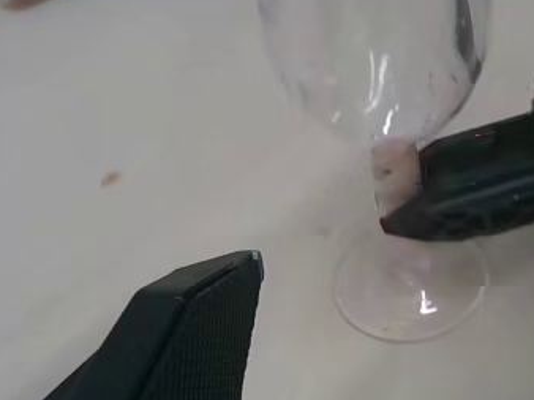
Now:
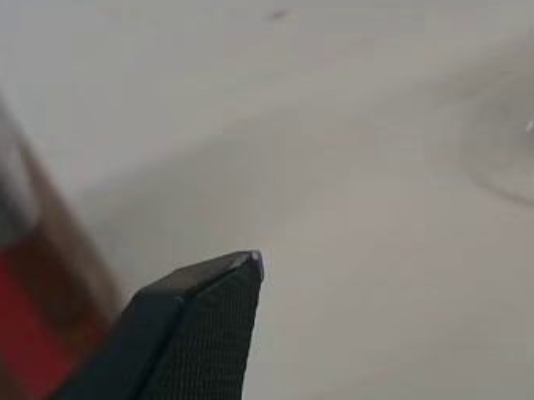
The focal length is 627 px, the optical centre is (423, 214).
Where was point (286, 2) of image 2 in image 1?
[111, 158]
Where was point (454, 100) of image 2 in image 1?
[305, 243]
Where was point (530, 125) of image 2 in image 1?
[380, 255]
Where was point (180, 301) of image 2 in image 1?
on the gripper
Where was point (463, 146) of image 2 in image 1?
[324, 292]
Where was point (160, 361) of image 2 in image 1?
on the gripper
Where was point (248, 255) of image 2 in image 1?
on the gripper
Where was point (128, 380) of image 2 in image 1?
on the gripper
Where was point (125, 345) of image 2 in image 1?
on the gripper
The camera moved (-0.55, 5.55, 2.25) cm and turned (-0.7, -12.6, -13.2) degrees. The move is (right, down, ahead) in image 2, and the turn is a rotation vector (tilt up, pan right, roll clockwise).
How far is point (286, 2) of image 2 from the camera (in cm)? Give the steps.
Match in image 1: (111, 158)
Lens distortion: small
Without the rotation = (111, 158) rotated by (0.7, 12.6, 13.2) degrees = (287, 105)
Disparity in y = 105 - 2 = 103 px
Pixels from centre = 105 - 214 = -109 px
Depth = (focal length * move down - pixels from centre * move ahead) / disparity = (627 * 5.55 - (-109) * 2.25) / 103 = (3479.85 - (-245.25)) / 103 = 3725.1 / 103 = 36.2 cm
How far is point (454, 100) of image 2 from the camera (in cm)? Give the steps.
Match in image 1: (305, 243)
Lens distortion: small
Without the rotation = (305, 243) rotated by (0.7, 12.6, 13.2) degrees = (441, 223)
Disparity in y = 223 - 100 = 123 px
Pixels from centre = 223 - 214 = 9 px
Depth = (focal length * move down - pixels from centre * move ahead) / disparity = (627 * 5.55 - 9 * 2.25) / 123 = (3479.85 - 20.25) / 123 = 3459.6 / 123 = 28.1 cm
